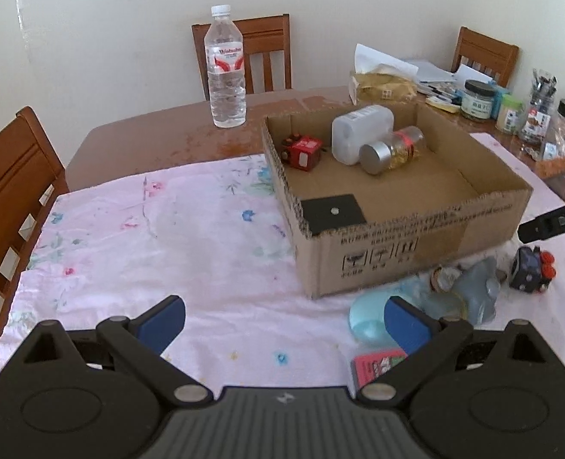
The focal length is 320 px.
1. the camera and the flat black block seen at column 334, row 211 less than 6 in apart? (Y/N)
N
2. Guess how far the red toy seen at column 302, row 153 is from the lens. Report lengths in inches. Leave out the unit.
15
3. Could you tell me how far apart the pink card seen at column 377, row 365 and the white bottle seen at column 360, row 131 really are (inches)? Leave out the unit.
11
4. How far back from the lens is the cardboard box seen at column 413, row 236 (inches)? Leave out the unit.
10
5. Tell me whether the pink card seen at column 377, row 365 is closer to the camera than the gold packet seen at column 383, row 84. (Y/N)
Y
6. How far is the spot at column 83, row 152 from me, looking through this camera (inches)? Leave out the unit.
21
7. the white bottle seen at column 360, row 131 further from lens than the spot at column 354, row 382
(Y/N)
Y
